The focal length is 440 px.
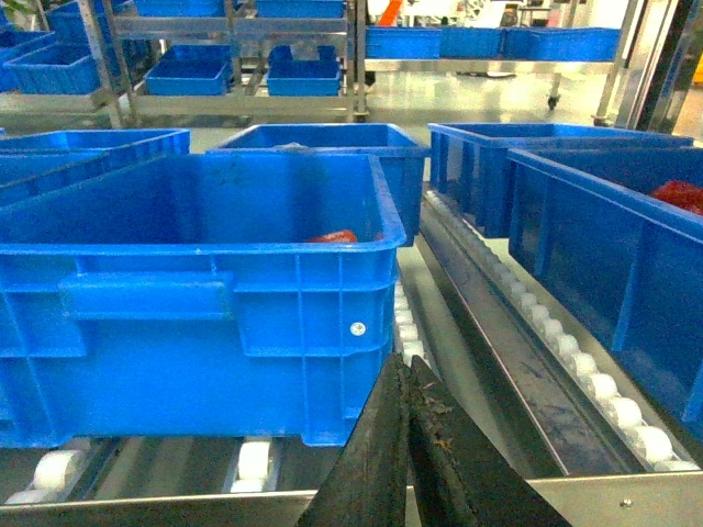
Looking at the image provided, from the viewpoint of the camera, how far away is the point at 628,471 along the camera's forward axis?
0.977ft

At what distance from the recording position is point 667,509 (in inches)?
11.30

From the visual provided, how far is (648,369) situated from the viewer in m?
0.40

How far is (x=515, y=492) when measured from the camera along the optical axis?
0.210 ft

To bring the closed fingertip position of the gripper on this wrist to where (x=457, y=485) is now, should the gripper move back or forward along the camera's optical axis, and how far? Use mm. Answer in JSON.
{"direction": "back", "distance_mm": 36}

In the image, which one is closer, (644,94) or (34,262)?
(34,262)

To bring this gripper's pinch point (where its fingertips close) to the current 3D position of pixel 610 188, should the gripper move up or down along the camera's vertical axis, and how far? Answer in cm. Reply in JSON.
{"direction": "up", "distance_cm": 10.8}

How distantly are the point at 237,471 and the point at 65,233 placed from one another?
287 mm

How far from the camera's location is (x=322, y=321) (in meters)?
0.29

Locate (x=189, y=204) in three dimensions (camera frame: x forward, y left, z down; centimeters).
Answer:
(67.8, 26.0, -10.7)

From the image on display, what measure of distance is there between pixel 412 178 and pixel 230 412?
0.50 m

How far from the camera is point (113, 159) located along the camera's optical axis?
709 millimetres

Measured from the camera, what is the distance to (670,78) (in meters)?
0.90

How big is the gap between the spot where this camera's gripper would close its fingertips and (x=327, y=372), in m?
0.22

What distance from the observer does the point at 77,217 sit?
1.459 ft

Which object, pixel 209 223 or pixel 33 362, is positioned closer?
pixel 33 362

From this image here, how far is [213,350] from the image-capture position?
0.30m

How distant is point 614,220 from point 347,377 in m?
0.32

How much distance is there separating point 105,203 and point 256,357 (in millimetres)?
326

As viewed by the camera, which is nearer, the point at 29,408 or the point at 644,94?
the point at 29,408

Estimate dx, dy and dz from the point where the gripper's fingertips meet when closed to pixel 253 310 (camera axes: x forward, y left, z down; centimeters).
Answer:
(18.6, 7.7, 0.1)

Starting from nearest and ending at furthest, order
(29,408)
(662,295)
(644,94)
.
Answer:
1. (29,408)
2. (662,295)
3. (644,94)

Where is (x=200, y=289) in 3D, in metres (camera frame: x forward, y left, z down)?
(0.265, 0.095, 0.009)

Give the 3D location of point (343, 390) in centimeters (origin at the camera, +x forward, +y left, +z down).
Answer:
(31.0, 1.0, 8.2)

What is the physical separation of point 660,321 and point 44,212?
0.56m

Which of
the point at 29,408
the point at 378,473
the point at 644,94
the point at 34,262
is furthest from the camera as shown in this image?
the point at 644,94

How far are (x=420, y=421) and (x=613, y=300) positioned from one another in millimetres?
449
